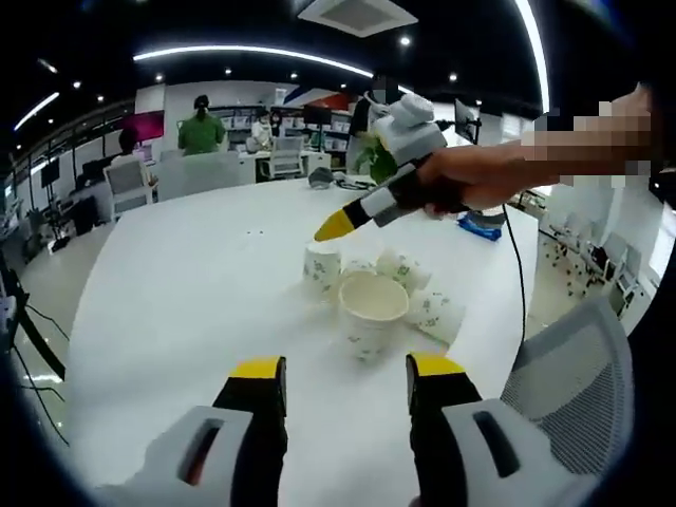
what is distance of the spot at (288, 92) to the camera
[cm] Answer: 463 cm.
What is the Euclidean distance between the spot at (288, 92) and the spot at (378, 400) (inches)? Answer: 252 in.
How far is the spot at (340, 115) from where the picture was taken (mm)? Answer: 4953 mm.
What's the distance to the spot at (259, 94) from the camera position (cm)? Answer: 416 cm.
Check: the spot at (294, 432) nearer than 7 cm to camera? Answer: No.
